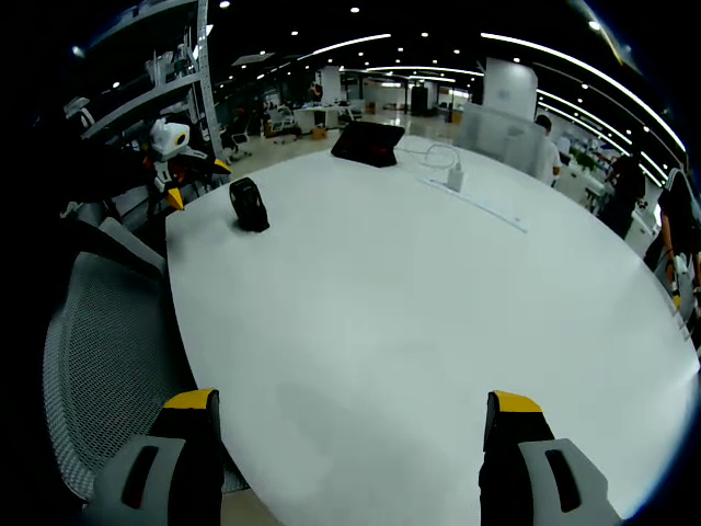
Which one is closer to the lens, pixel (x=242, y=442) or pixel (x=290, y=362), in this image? Pixel (x=242, y=442).
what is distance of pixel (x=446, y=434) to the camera Approx. 160 mm.
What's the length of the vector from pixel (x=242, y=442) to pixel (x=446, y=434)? Approx. 182 mm.
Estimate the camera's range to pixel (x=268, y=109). Approx. 3689 mm.
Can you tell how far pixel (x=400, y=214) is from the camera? Approx. 405 mm.
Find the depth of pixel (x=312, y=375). Approx. 208 mm.
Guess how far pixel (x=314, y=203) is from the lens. Approx. 444 mm.
